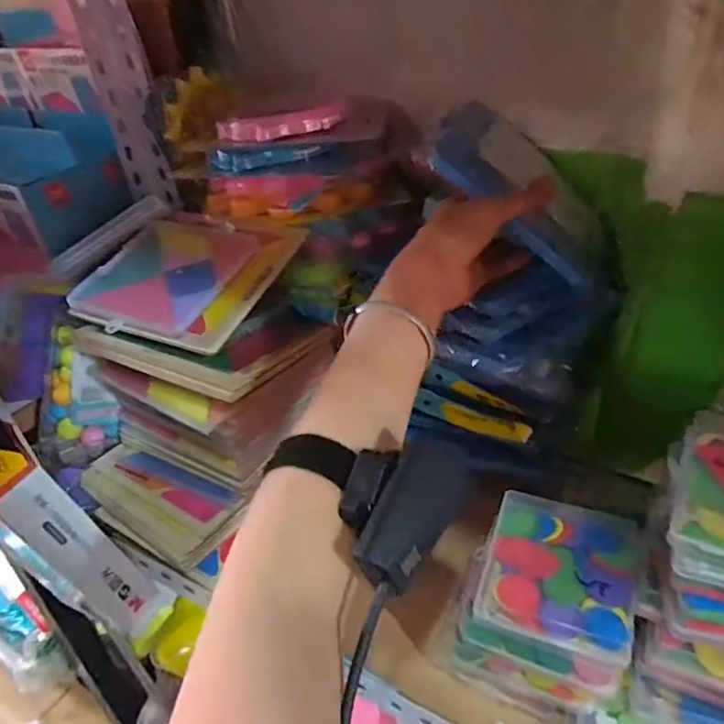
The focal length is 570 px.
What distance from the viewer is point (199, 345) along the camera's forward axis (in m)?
0.415

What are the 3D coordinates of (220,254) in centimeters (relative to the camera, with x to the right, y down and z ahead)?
(-12.1, -9.2, 48.4)

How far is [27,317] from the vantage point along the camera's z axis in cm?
55.0

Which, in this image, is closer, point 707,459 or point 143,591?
point 707,459

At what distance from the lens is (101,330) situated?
0.444 m

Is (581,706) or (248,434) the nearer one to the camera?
(581,706)

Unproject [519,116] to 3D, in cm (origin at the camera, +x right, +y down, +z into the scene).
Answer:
(14.7, -22.9, 53.1)

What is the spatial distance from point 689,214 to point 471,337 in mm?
175

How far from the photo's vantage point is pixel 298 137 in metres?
0.494

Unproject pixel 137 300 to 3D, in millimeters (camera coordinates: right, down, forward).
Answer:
(-173, -48, 440)

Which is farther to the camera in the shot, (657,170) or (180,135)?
(180,135)

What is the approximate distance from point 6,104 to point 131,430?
488 millimetres

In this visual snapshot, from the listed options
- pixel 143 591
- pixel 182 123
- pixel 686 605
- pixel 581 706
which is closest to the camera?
pixel 686 605

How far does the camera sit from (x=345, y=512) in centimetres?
26.0

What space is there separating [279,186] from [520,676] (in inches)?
16.63

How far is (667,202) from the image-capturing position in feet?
1.351

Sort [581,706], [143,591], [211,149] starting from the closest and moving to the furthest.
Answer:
[581,706] < [143,591] < [211,149]

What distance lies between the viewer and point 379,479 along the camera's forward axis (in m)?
0.263

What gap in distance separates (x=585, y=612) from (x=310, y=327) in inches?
12.30

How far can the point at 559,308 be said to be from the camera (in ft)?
1.430

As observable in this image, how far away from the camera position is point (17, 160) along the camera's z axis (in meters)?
0.662

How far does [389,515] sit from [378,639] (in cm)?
22.3

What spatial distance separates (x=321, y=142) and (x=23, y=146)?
0.386m
